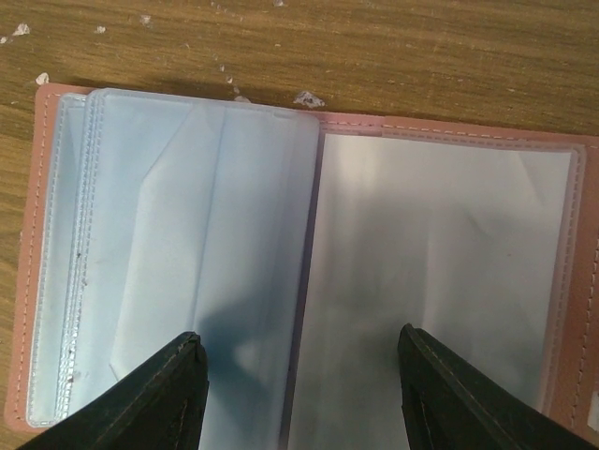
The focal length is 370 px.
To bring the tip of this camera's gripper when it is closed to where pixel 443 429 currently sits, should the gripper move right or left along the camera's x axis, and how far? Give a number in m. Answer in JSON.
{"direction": "right", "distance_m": 0.029}

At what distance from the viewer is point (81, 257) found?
0.326ft

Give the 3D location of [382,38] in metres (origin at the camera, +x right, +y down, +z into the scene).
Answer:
(0.022, -0.052, 0.101)

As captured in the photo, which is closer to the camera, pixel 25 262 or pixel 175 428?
pixel 175 428

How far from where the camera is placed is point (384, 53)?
10.1cm

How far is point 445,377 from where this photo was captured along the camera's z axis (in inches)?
2.75

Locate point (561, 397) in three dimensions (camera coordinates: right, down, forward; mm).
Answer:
(67, 44, 94)

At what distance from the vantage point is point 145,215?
0.311ft

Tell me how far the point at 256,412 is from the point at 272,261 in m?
0.039

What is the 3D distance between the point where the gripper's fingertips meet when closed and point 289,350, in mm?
4

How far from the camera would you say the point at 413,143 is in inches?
3.90

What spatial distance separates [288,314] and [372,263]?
0.027 metres

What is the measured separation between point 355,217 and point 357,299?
22 millimetres

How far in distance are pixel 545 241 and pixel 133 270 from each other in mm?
108

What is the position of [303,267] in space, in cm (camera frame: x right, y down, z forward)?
(0.1, 1.1, 9.7)

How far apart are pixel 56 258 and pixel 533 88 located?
0.450 ft

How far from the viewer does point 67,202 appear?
100mm

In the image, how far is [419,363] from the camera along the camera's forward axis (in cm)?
8.3

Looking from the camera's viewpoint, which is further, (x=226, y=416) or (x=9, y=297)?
(x=9, y=297)

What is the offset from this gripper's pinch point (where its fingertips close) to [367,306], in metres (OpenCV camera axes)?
(0.018, -0.011, 0.005)

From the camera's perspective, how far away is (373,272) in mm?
100

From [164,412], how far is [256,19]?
0.104m

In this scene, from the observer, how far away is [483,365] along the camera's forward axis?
0.096 meters

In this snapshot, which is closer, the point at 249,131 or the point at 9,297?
the point at 249,131

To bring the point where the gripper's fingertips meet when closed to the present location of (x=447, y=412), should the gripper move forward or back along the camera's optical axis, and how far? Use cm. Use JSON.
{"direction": "back", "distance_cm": 2.6}
